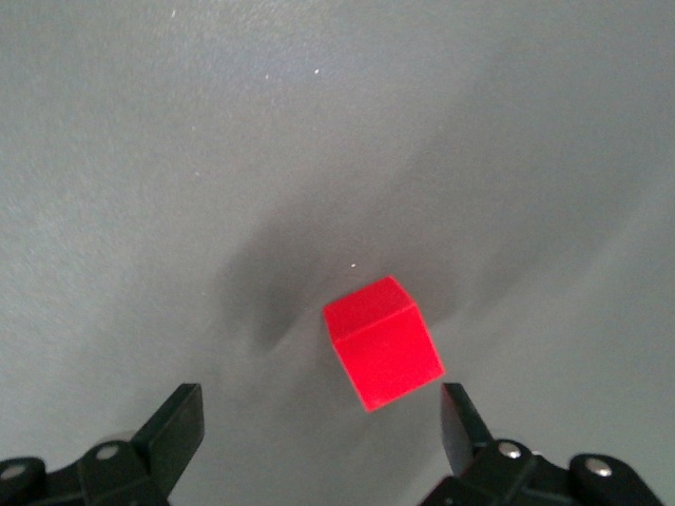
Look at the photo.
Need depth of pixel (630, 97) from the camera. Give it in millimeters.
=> 188 millimeters
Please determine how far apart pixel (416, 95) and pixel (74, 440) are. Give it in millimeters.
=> 208 millimeters
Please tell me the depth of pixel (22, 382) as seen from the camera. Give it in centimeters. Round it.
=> 17 centimeters
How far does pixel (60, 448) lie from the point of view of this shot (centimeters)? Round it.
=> 18 centimeters
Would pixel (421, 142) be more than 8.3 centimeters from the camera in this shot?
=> yes
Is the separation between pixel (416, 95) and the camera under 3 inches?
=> no
